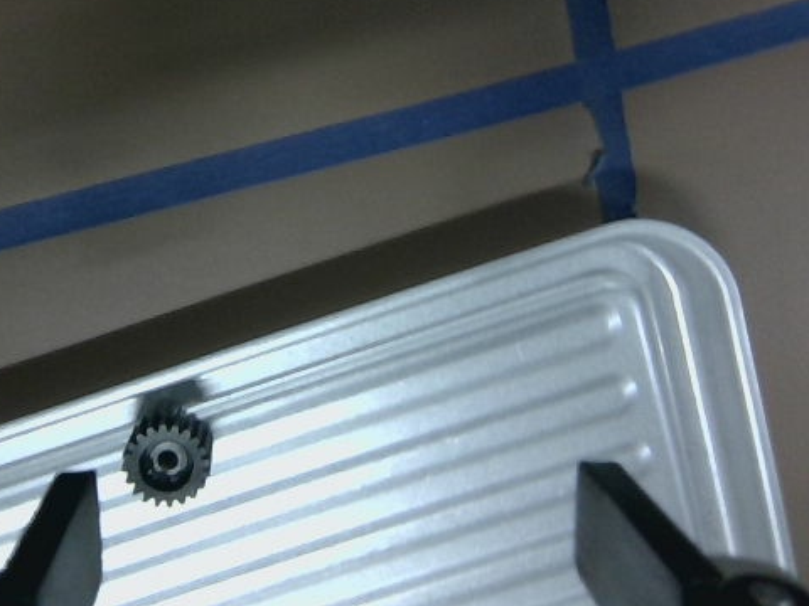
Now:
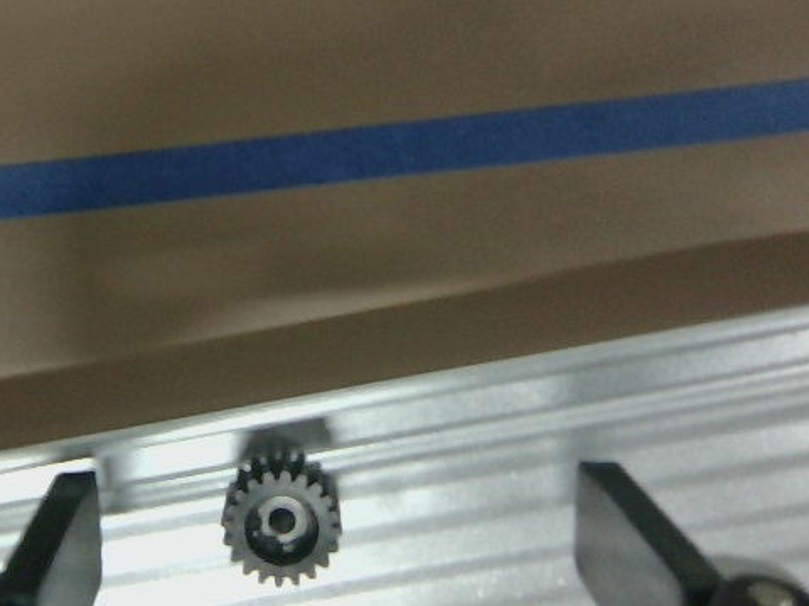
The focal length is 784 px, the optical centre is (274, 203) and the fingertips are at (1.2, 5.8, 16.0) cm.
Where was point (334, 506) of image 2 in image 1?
[201, 444]
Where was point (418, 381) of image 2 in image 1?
[255, 344]
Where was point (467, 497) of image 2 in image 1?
[304, 424]
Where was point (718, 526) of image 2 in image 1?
[495, 417]
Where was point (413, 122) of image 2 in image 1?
[223, 153]
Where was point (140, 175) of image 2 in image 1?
[24, 221]
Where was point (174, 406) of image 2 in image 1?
[82, 386]
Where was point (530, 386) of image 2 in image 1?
[342, 335]
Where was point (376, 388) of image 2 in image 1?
[225, 353]
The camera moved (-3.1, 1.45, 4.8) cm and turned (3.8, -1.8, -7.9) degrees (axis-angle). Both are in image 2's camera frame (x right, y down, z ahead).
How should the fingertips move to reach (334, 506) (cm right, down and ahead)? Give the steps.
Same point in image 1: (201, 444)
Lens distortion: small
Corrected for the turn = (201, 444) rotated by (-3.8, 1.8, 7.9) degrees = (188, 490)
Shift in x = 188 - 334 = -146 px
Pixels from centre = 188 - 274 = -86 px
Depth = (focal length · move right - pixels from centre · move ahead) / shift = (784 · (-3.1) - (-86) · 4.8) / (-146) = (-2430.4 - (-412.8)) / (-146) = -2017.6 / (-146) = 13.8 cm
Right of the camera = (x - centre x) · depth / focal length = (334 - 274) · 13.8 / 784 = 1.1 cm
Down from the camera = (y - centre y) · depth / focal length = (506 - 203) · 13.8 / 784 = 5.3 cm
Offset = (right, down, depth) - fingertips = (1.1, 5.3, 13.8) - (1.2, 5.8, 16.0) = (-0.1, -0.5, -2.2) cm
Would closing now pinch that exact spot? yes
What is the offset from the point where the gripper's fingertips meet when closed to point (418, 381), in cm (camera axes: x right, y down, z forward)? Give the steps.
Same point in image 1: (255, 344)
Lens distortion: small
Corrected for the turn = (255, 344) rotated by (-3.8, 1.8, 7.9) degrees = (256, 396)
Shift in x = 256 - 418 = -162 px
Pixels from centre = 256 - 274 = -18 px
Depth = (focal length · move right - pixels from centre · move ahead) / shift = (784 · (-3.1) - (-18) · 4.8) / (-162) = (-2430.4 - (-86.4)) / (-162) = -2344 / (-162) = 14.5 cm
Right of the camera = (x - centre x) · depth / focal length = (418 - 274) · 14.5 / 784 = 2.7 cm
Down from the camera = (y - centre y) · depth / focal length = (381 - 203) · 14.5 / 784 = 3.3 cm
Offset = (right, down, depth) - fingertips = (2.7, 3.3, 14.5) - (1.2, 5.8, 16.0) = (1.5, -2.5, -1.5) cm
Would closing now pinch that exact spot? no
